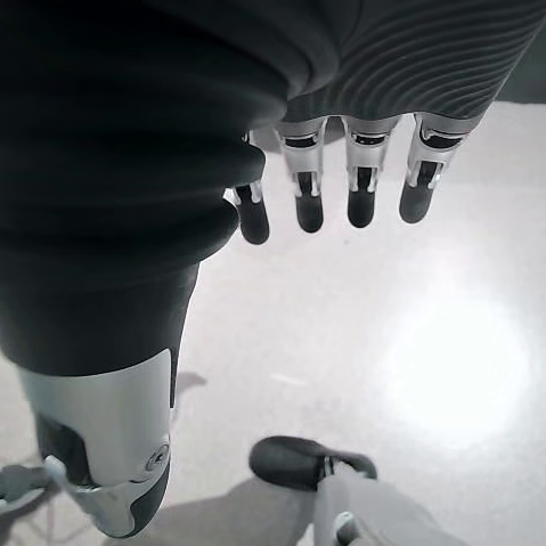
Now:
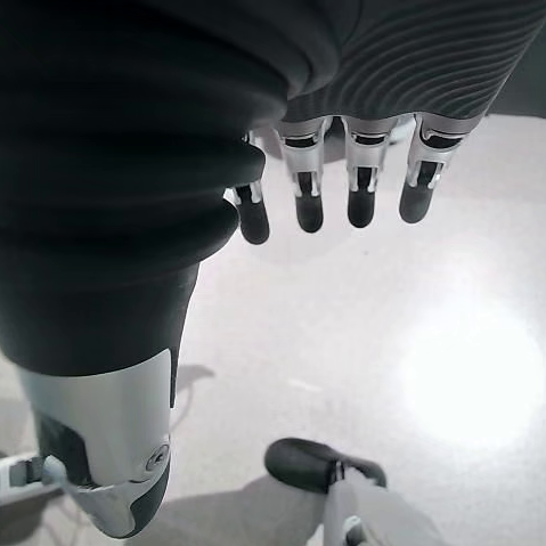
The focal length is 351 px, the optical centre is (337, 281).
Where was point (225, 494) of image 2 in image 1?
[209, 499]
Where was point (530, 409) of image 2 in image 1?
[517, 392]
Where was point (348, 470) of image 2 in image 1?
[337, 464]
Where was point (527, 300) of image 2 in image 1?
[509, 283]
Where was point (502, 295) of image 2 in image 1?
[484, 280]
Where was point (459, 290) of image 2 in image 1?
[442, 276]
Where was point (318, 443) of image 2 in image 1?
[305, 440]
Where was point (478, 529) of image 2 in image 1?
[471, 515]
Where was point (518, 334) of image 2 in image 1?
[501, 317]
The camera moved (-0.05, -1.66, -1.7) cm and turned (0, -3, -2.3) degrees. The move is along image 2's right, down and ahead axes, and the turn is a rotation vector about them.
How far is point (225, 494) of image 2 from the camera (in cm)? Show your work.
Match in image 1: (209, 499)
Lens distortion: small
With the camera's turn undone = (209, 499) rotated by (0, 3, 2.3) degrees = (221, 490)
Parallax in x = 221 - 225 = -4 px, too small to triangulate
Depth ≈ 56.5 cm
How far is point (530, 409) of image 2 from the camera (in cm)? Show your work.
Match in image 1: (517, 392)
Lens distortion: small
With the camera's turn undone = (517, 392) rotated by (0, 3, 2.3) degrees = (536, 403)
Parallax in x = 536 - 530 = 6 px, too small to triangulate
Depth ≈ 57.4 cm
